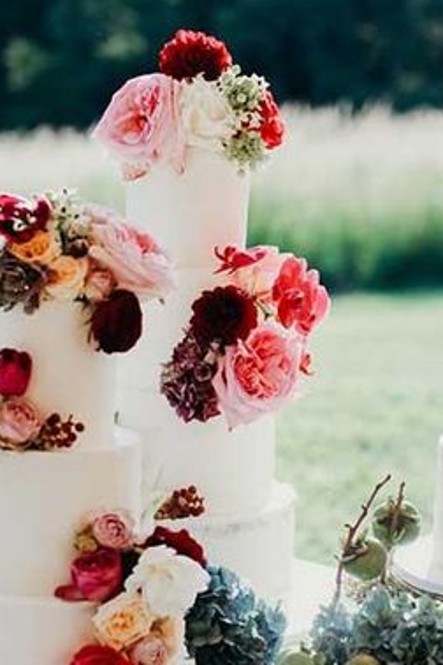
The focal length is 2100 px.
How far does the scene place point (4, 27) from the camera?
4.98m

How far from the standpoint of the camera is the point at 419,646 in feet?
6.30

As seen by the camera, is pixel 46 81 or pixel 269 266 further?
pixel 46 81

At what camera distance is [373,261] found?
4926 mm

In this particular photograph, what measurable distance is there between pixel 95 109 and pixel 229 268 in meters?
2.96

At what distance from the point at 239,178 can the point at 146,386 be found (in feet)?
0.77

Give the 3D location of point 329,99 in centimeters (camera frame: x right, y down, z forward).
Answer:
(26, -57, 509)

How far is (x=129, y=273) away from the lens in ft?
6.19

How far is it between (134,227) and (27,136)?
121 inches

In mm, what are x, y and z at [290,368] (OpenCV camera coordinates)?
(69, 36, 2081)

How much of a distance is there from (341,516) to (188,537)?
267cm

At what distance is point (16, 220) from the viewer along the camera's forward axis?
6.12ft

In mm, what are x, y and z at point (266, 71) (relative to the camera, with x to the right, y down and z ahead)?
(108, -631, 5065)

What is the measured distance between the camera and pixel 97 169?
15.9 ft

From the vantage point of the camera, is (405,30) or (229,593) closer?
(229,593)

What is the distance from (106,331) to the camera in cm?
188

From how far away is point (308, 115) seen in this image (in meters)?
5.07

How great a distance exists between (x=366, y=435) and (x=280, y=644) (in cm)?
276

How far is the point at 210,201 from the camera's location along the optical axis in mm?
2145

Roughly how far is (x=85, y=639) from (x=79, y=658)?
0.14ft

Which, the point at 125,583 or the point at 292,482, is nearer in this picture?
the point at 125,583
